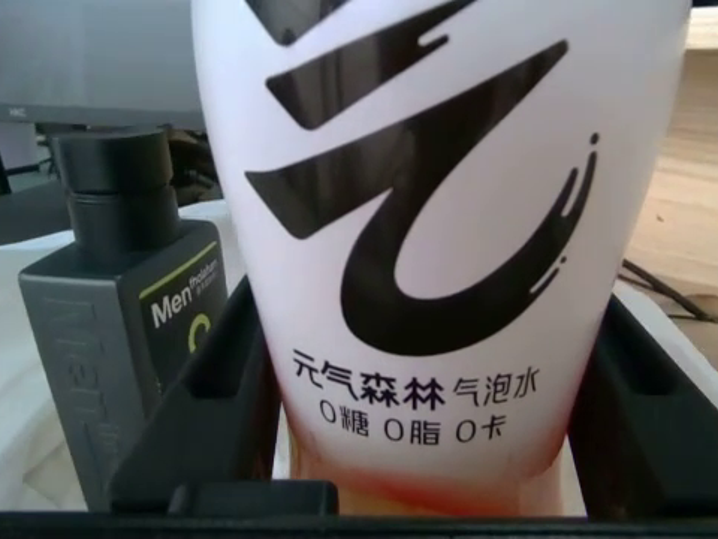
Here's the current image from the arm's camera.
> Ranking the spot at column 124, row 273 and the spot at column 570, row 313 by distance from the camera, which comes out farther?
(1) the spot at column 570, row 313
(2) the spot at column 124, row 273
(2) the spot at column 124, row 273
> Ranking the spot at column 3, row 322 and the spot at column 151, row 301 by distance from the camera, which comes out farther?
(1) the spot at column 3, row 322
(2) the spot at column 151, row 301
(1) the spot at column 3, row 322
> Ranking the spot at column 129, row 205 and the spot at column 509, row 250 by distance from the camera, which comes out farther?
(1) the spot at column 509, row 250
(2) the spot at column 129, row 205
(2) the spot at column 129, row 205
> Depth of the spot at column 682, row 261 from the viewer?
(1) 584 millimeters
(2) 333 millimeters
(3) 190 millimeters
(2) 333 millimeters
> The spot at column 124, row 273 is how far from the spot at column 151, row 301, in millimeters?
12 millimeters
